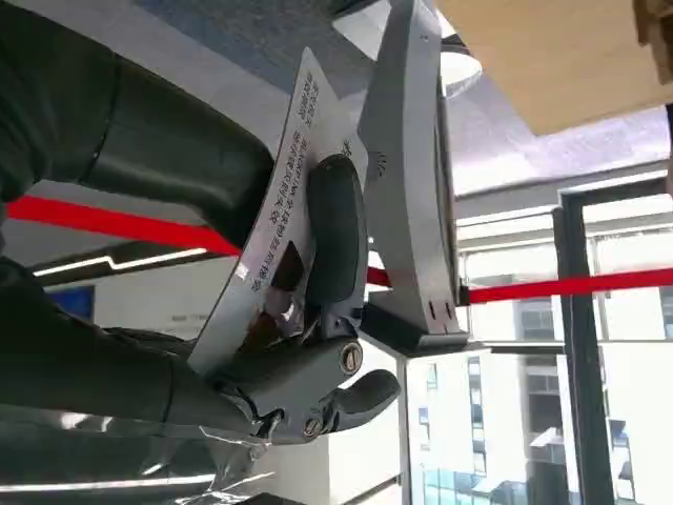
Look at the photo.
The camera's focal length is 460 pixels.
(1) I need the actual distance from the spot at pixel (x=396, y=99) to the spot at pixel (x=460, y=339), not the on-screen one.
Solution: Looks like 68 centimetres.
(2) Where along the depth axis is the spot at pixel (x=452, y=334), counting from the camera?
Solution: Estimated at 124 centimetres.
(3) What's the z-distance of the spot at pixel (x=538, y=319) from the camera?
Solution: Maybe 320 centimetres.
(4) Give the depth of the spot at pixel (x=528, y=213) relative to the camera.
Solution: 315 centimetres, roughly.
